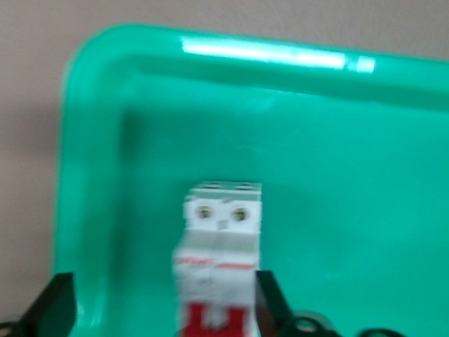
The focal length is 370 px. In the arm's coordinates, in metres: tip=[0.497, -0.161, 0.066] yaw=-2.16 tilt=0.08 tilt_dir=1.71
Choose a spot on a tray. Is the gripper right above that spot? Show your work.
Tray: pixel (366, 145)
Where the gripper would land: (175, 228)
Offset right in the image ≈ 0.112 m
Offset up in the image ≈ 0.052 m
Image right, in the arm's axes = (cos(yaw), sin(yaw)) = (cos(-2.16), sin(-2.16)) = (-0.556, -0.831)
Image up, in the arm's axes = (-sin(yaw), cos(yaw)) = (0.831, -0.556)
Move = offset right × image right + offset up × image up = 0.112 × (-0.556, -0.831) + 0.052 × (0.831, -0.556) = (-0.019, -0.122) m
Goal = tip + move = (0.497, -0.161) + (-0.019, -0.122) = (0.478, -0.283) m
Distance to move = √((-0.019)² + (-0.122)²) = 0.123 m
Lined up (within 0.02 m)? 0.123 ≥ 0.02, so no
